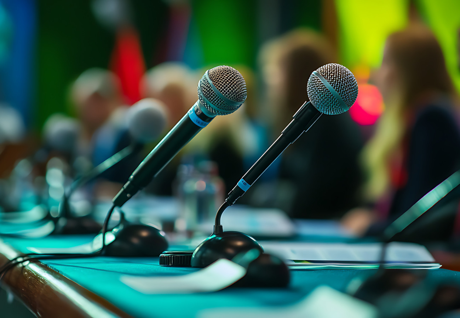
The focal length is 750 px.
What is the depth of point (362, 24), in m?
2.798
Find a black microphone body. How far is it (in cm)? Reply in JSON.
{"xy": [163, 152], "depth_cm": 83.2}
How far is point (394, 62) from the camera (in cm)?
169.7
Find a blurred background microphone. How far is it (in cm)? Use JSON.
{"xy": [115, 165], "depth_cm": 103.5}
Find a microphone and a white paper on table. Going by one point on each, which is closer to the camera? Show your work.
Microphone: at (323, 100), depth: about 75.5 cm
White paper on table: at (352, 253), depth: about 87.8 cm
Comparison: 75.5 < 87.8
Answer: microphone
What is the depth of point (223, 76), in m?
0.781
